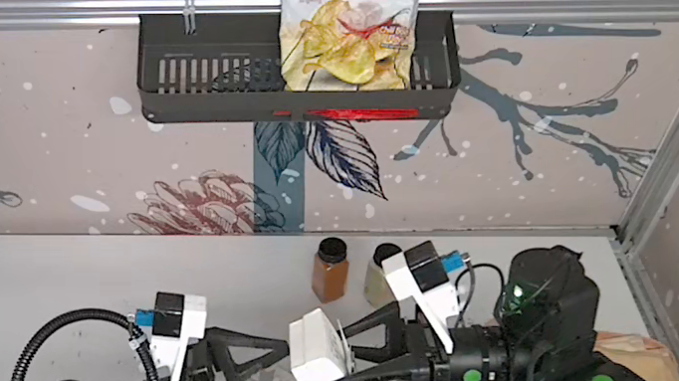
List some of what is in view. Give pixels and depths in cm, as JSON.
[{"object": "orange spice jar", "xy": [332, 259], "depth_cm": 107.3}]
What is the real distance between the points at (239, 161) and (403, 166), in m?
0.268
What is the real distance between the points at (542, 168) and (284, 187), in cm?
41.9
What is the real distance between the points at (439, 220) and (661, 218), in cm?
35.6
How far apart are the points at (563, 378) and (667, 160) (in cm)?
70.3
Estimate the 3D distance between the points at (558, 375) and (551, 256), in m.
0.100
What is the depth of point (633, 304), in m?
1.152
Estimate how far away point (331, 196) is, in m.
1.221
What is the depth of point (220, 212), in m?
1.243
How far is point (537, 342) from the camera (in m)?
0.600
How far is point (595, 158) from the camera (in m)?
1.165
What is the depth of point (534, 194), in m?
1.215
